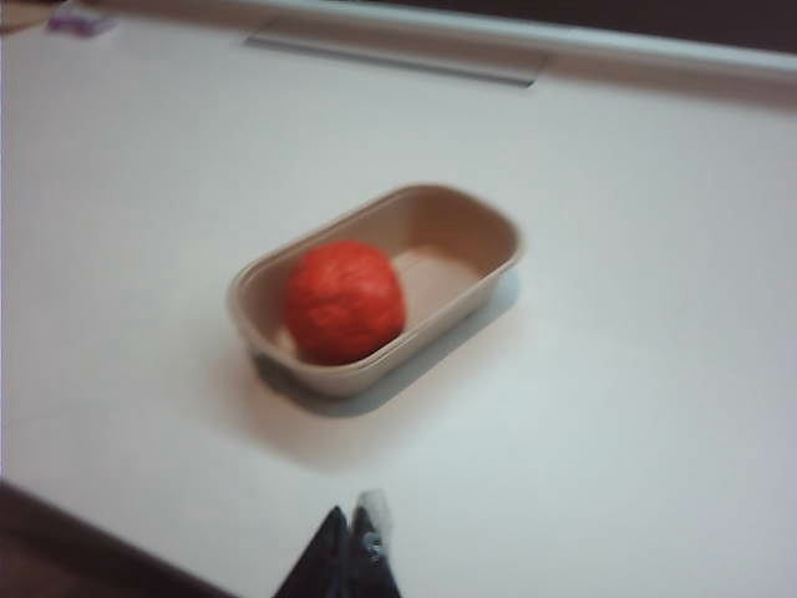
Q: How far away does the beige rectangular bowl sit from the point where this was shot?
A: 41.7 centimetres or so.
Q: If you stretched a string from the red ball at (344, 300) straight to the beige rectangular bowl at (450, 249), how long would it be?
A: About 13.2 centimetres, straight-line.
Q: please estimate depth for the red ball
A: Its depth is about 30.9 centimetres.
